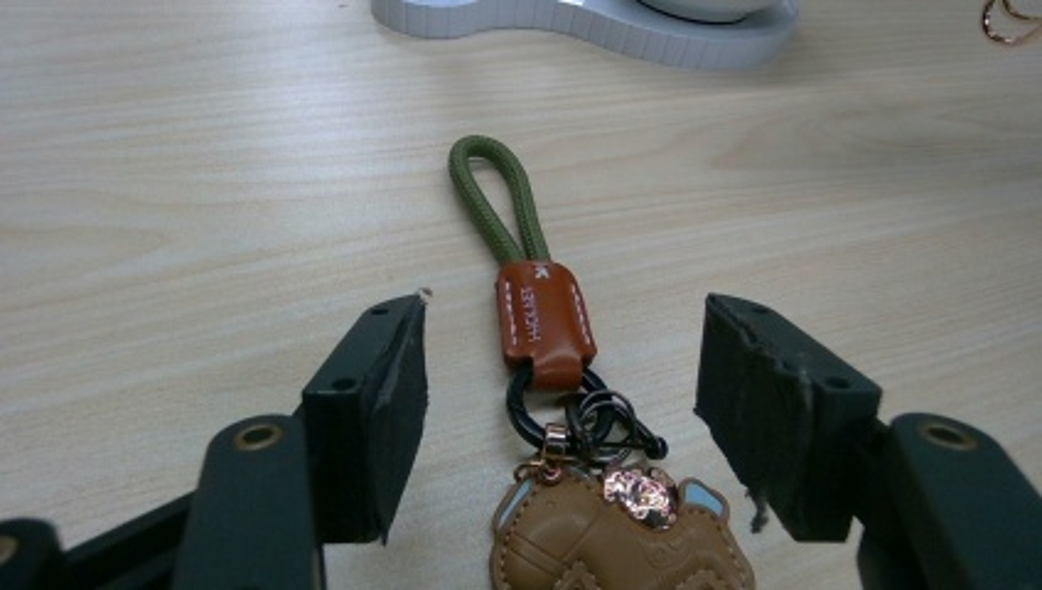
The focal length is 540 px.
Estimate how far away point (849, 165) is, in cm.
23.5
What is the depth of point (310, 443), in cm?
6.8
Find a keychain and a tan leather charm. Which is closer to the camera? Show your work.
Keychain: pixel (603, 527), depth ≈ 11.4 cm
Tan leather charm: pixel (544, 325), depth ≈ 14.0 cm
Depths: 11.4 < 14.0
Closer: keychain
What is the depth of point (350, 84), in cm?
22.3
